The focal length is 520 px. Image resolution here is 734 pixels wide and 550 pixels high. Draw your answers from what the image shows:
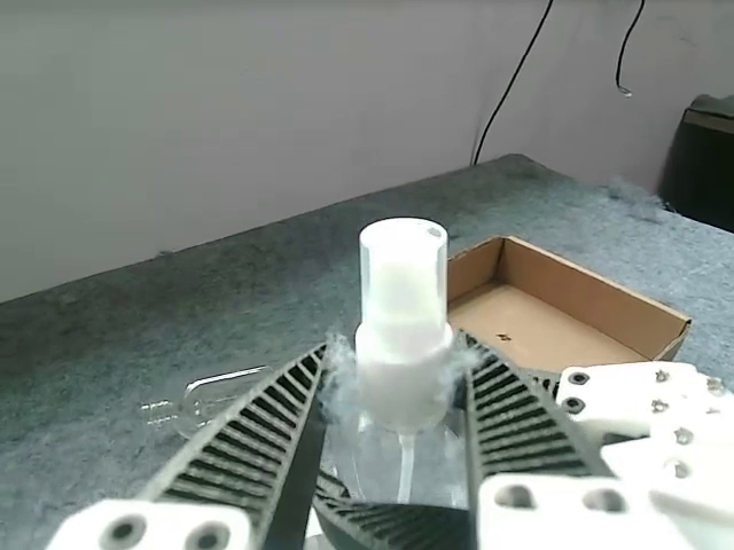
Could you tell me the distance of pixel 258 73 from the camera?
1.802 ft

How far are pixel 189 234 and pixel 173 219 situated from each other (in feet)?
0.086

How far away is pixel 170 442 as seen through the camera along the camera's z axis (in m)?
0.357

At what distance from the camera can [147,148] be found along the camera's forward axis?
0.526 m

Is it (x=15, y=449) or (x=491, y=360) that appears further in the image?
(x=15, y=449)

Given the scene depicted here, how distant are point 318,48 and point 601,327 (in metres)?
0.407

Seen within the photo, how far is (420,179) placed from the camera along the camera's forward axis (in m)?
0.772

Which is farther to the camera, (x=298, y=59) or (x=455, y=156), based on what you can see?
(x=455, y=156)

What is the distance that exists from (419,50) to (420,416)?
60.5 cm

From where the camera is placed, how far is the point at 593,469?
8.4cm

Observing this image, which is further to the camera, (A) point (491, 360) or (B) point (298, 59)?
(B) point (298, 59)

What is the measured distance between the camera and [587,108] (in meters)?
0.871

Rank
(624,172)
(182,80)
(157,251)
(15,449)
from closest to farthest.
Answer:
1. (15,449)
2. (182,80)
3. (157,251)
4. (624,172)

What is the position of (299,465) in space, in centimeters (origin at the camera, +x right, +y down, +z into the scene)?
(-1.3, 3.7, 9.9)

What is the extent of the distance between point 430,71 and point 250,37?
24.4cm

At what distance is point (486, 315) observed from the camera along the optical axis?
0.476 meters

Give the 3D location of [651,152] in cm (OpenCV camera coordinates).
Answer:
(58.5, -24.6, 106.6)

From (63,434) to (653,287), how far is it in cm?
53.9

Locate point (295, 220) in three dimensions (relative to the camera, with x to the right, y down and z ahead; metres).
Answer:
(-0.092, -0.067, 0.665)

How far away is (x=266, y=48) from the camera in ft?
1.770

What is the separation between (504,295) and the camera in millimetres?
505

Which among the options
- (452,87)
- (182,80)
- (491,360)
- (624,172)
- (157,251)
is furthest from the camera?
(624,172)

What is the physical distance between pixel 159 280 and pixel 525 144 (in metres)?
0.588
